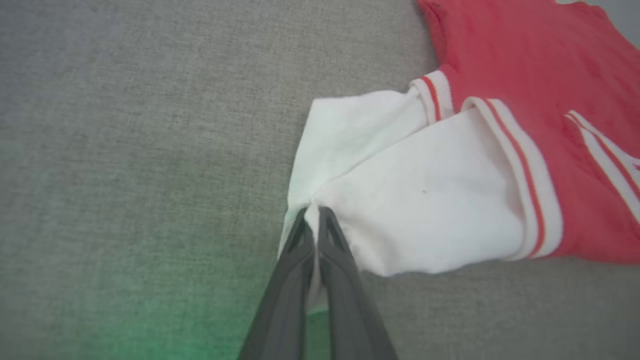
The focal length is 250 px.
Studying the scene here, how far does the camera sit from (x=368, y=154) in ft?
0.347

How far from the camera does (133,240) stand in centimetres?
8.3

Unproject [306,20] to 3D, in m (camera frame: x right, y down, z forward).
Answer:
(-0.007, -0.086, 0.137)

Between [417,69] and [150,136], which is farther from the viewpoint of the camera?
[417,69]

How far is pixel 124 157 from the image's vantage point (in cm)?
9.1

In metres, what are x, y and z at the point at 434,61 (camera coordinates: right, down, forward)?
(0.067, -0.065, 0.141)

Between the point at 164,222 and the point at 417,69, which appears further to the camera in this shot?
the point at 417,69

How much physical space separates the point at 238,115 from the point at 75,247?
7.4 cm

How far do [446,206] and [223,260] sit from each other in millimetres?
86

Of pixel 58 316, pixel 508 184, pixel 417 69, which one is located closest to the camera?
pixel 58 316

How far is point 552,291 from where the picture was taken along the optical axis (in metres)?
0.107

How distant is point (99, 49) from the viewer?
0.351 feet

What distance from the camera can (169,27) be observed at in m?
0.119

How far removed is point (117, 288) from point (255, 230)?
4.8 cm

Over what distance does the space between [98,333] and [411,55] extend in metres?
0.184

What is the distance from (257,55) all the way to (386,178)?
0.086m

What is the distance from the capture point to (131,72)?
105 mm

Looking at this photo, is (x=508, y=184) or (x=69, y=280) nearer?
(x=69, y=280)

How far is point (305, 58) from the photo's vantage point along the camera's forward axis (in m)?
0.124

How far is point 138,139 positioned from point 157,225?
35 mm

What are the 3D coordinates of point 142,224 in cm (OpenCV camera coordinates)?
(-6.2, 1.8, 8.5)

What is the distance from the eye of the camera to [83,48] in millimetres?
106

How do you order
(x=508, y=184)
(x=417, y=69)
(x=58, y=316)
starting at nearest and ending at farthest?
1. (x=58, y=316)
2. (x=508, y=184)
3. (x=417, y=69)
